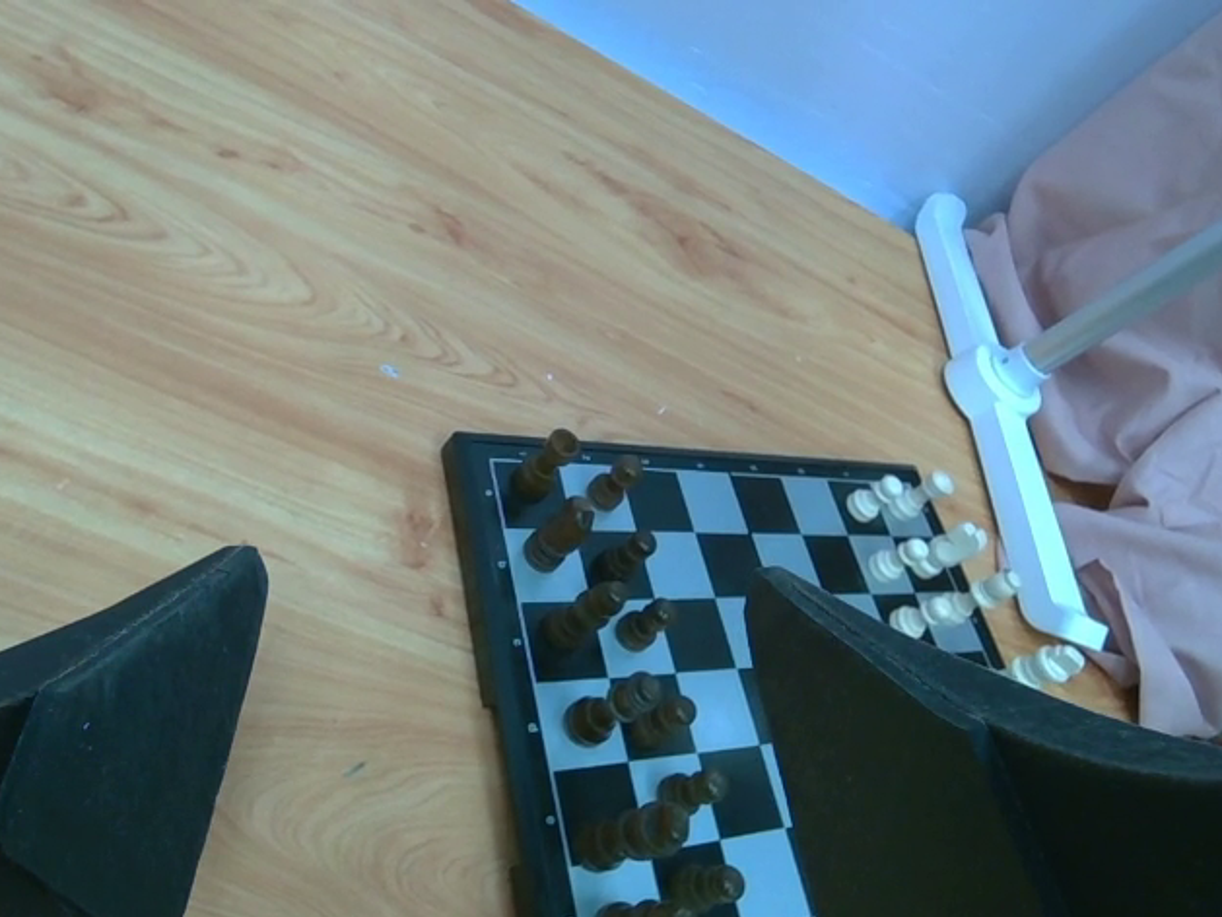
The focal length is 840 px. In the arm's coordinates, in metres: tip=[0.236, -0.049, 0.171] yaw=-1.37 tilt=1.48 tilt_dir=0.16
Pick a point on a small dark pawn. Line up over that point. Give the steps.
Small dark pawn: at (620, 562)
Going straight down, the gripper lands at: (303, 789)
Error right in the image ≈ 0.107 m
Error up in the image ≈ 0.096 m
Image right, in the arm's axes = (cos(yaw), sin(yaw)) = (cos(-1.37), sin(-1.37)) = (0.199, -0.980)
Image up, in the arm's axes = (-sin(yaw), cos(yaw)) = (0.980, 0.199)
Move = error right × image right + error up × image up = 0.107 × (0.199, -0.980) + 0.096 × (0.980, 0.199) = (0.115, -0.086) m
New position = tip + move = (0.236, -0.049) + (0.115, -0.086) = (0.351, -0.135) m
Distance to move = √(0.115² + (-0.086)²) = 0.144 m
Lined up to begin with (within 0.02 m)? 0.144 ≥ 0.02, so no
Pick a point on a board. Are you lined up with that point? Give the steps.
Board: at (741, 513)
Going straight down, the gripper lands at: (303, 789)
Error right in the image ≈ 0.180 m
Error up in the image ≈ 0.143 m
Image right, in the arm's axes = (cos(yaw), sin(yaw)) = (cos(-1.37), sin(-1.37)) = (0.199, -0.980)
Image up, in the arm's axes = (-sin(yaw), cos(yaw)) = (0.980, 0.199)
Move = error right × image right + error up × image up = 0.180 × (0.199, -0.980) + 0.143 × (0.980, 0.199) = (0.176, -0.148) m
New position = tip + move = (0.236, -0.049) + (0.176, -0.148) = (0.412, -0.197) m
Distance to move = √(0.176² + (-0.148)²) = 0.230 m
Lined up (within 0.02 m)? 0.230 ≥ 0.02, so no
